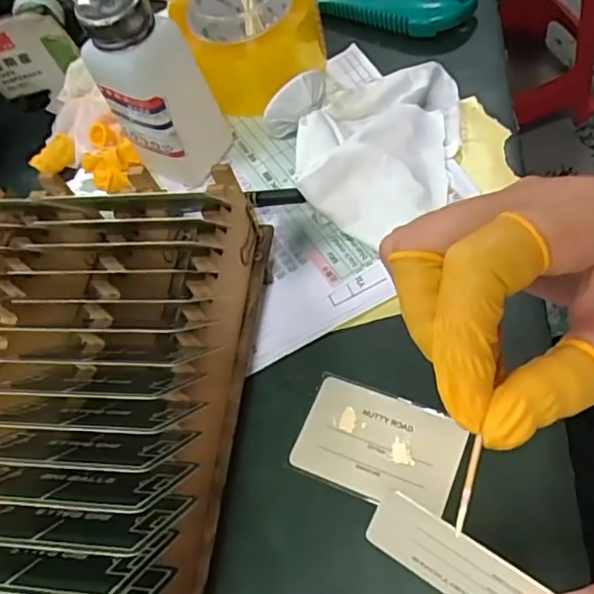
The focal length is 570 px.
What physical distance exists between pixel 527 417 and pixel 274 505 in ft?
0.578

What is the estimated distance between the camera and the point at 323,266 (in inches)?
14.27

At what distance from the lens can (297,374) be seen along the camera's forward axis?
33.1 cm

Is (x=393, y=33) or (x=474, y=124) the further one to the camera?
(x=393, y=33)

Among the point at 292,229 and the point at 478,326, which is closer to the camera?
the point at 478,326

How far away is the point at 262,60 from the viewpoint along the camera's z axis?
1.336ft

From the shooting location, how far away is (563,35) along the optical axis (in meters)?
1.442

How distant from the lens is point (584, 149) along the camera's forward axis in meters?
1.264

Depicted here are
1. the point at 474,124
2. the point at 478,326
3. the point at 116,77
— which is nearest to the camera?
the point at 478,326

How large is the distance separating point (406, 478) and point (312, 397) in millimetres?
69

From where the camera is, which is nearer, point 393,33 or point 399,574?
point 399,574

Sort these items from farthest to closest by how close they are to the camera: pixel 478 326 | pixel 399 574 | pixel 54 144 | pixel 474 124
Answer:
pixel 54 144, pixel 474 124, pixel 399 574, pixel 478 326

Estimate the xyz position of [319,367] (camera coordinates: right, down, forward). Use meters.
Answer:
(0.013, 0.041, 0.329)

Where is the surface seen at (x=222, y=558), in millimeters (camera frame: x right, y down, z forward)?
(-37, 131, 283)

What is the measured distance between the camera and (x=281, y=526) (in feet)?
0.945

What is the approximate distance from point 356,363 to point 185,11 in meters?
0.263

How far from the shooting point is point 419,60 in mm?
426

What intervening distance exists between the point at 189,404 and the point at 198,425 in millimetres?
12

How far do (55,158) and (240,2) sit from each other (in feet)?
0.607

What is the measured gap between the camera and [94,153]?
443 millimetres

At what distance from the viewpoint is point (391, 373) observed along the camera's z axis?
0.319 metres

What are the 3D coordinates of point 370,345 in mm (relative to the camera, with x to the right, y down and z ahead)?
(44, 29, 333)

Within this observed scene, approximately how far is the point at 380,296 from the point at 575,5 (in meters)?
1.489
